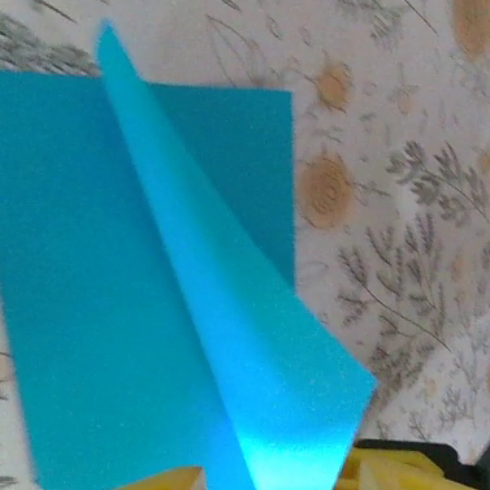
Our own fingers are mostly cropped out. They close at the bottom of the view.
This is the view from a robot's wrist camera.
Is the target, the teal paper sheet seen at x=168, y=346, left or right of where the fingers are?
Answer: I'm going with left.
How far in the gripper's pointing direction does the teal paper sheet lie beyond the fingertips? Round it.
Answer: Around 6 cm forward.
